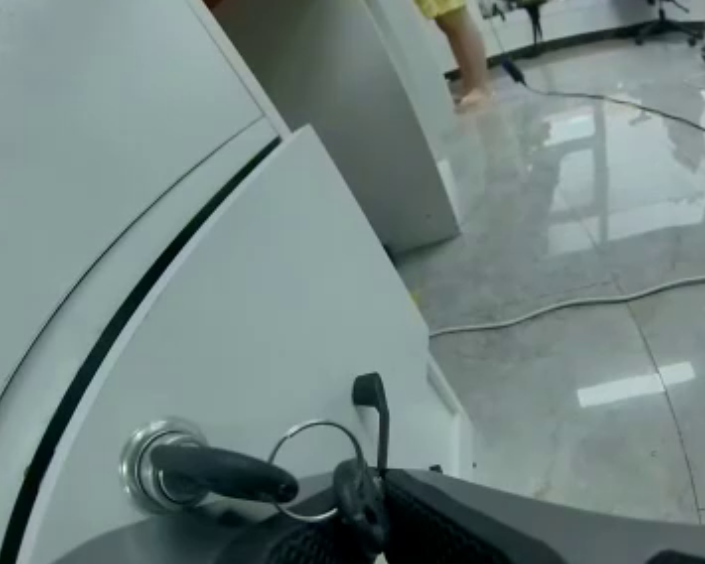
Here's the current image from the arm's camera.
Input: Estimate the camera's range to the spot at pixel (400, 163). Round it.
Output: about 0.66 meters
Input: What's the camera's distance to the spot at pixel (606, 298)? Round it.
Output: about 0.43 meters
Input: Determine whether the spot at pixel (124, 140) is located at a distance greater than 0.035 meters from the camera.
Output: yes
